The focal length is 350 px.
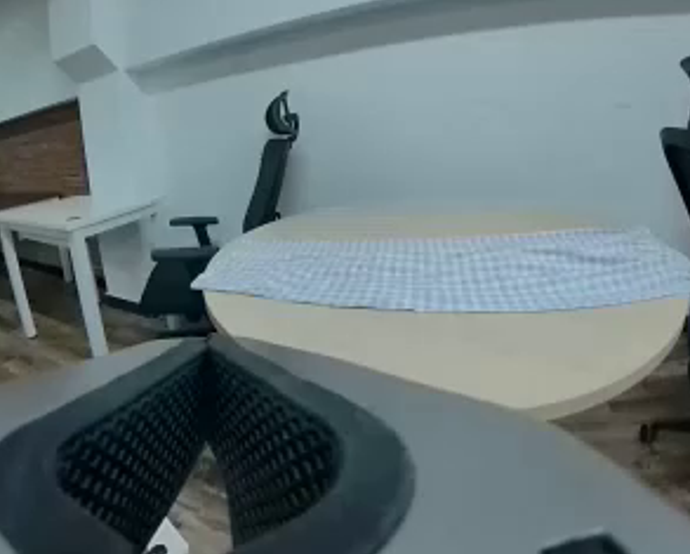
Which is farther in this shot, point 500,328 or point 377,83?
point 377,83

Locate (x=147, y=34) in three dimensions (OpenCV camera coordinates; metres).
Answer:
(-0.928, -1.190, 1.302)

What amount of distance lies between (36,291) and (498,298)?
288.3 centimetres

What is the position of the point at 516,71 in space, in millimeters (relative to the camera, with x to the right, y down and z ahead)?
(723, -725, 1281)

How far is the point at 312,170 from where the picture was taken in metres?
1.58

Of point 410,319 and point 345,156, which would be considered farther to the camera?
point 345,156

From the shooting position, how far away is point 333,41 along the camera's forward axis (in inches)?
52.58

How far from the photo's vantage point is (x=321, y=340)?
515 mm

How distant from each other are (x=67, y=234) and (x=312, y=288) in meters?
1.10

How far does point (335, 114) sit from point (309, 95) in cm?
14.6

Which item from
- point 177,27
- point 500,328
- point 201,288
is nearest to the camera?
point 500,328

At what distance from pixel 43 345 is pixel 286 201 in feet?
5.02

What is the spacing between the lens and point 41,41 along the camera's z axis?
1.46 metres

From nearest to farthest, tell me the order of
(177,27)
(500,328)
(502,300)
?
(500,328)
(502,300)
(177,27)

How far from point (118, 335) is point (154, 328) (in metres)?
0.20

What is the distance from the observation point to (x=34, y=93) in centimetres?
163.4

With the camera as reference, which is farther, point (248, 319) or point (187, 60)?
point (187, 60)

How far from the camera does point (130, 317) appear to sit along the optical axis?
190.9 cm

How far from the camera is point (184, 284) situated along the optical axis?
1.31 metres

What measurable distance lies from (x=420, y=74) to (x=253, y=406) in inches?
60.68

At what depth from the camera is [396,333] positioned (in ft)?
1.73

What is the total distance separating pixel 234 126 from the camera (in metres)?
1.56

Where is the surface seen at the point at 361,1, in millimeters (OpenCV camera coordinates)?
(139, -1015, 1141)
